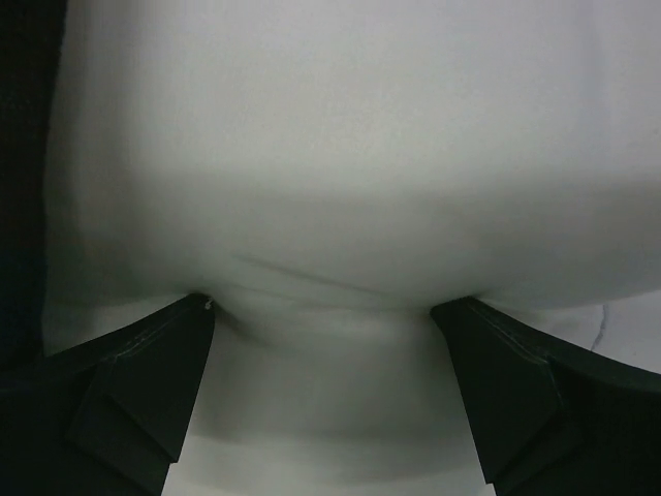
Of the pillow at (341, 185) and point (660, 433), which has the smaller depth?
Point (660, 433)
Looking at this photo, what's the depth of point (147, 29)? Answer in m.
0.111 meters
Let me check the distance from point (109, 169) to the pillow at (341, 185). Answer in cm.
6.8 centimeters
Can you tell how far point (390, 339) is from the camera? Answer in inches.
5.3 inches
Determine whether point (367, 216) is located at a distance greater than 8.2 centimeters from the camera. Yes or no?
Yes
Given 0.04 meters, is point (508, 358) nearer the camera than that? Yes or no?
No
